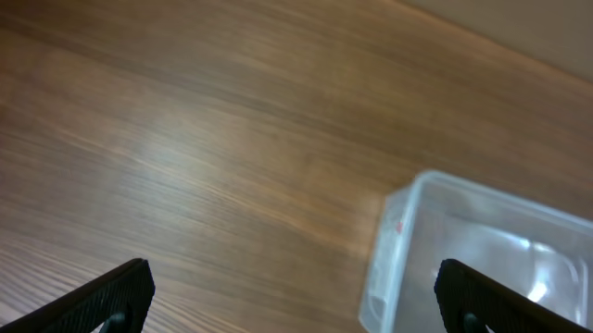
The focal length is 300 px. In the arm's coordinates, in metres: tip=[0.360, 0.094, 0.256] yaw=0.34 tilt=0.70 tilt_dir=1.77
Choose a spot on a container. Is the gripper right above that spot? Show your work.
Container: pixel (451, 218)
Going straight down, the gripper lands at: (269, 248)
Error right in the picture ≈ 0.237 m
Error up in the picture ≈ 0.038 m
Picture right, in the arm's axes = (cos(yaw), sin(yaw)) = (cos(0.34), sin(0.34)) = (0.943, 0.333)
Picture up, in the arm's axes = (-sin(yaw), cos(yaw)) = (-0.333, 0.943)
Move = error right × picture right + error up × picture up = 0.237 × (0.943, 0.333) + 0.038 × (-0.333, 0.943) = (0.211, 0.115) m
Goal = tip + move = (0.360, 0.094) + (0.211, 0.115) = (0.571, 0.209) m
Length of the move = √(0.211² + 0.115²) = 0.240 m
Lined up (within 0.02 m)? 0.240 ≥ 0.02, so no
